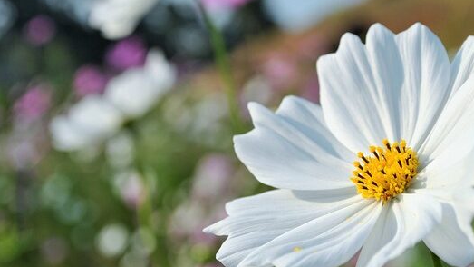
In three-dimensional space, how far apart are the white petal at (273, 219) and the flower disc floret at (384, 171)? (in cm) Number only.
3.2

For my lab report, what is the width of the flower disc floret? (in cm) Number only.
1.5

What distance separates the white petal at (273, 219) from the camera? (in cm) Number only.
32.3

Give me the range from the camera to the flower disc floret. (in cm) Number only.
33.0

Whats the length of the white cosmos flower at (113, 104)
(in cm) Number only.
7.1

